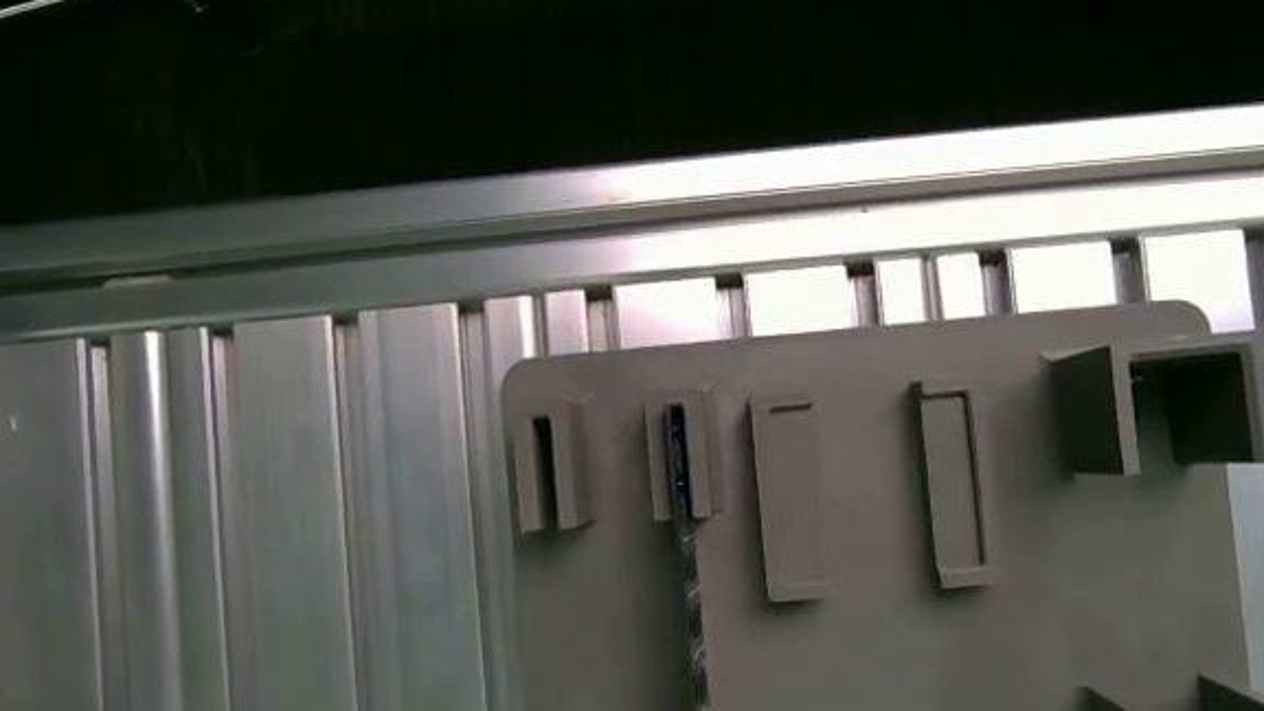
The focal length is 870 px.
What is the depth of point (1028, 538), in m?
0.249
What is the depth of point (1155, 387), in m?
0.250
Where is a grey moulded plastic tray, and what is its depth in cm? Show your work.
Location: (968, 527)
Edge pixels: (524, 677), (1241, 615)
Apparent span = sqrt((1241 - 524)^2 + (677 - 615)^2) = 720 px
True span ≈ 20.7 cm
Depth = focal length * true span / apparent span = 870 * 20.7 / 720 = 25.0 cm
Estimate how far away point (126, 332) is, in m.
0.266
